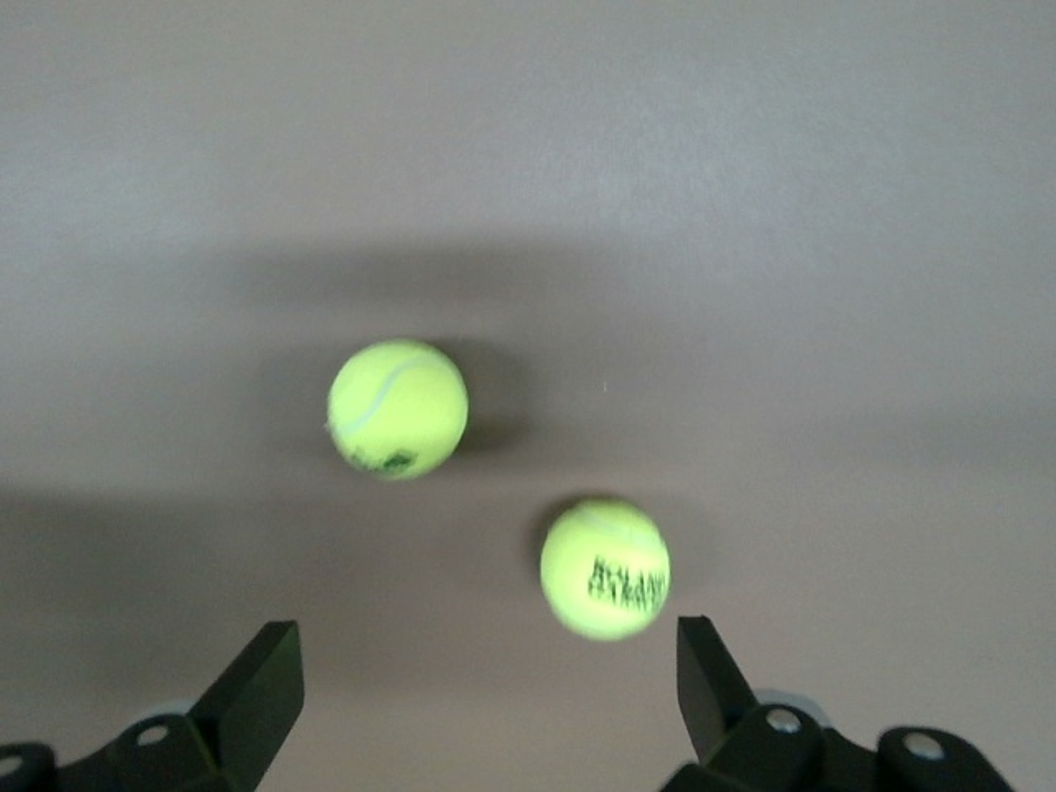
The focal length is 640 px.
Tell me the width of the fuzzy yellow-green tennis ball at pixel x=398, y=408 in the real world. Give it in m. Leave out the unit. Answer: 0.066
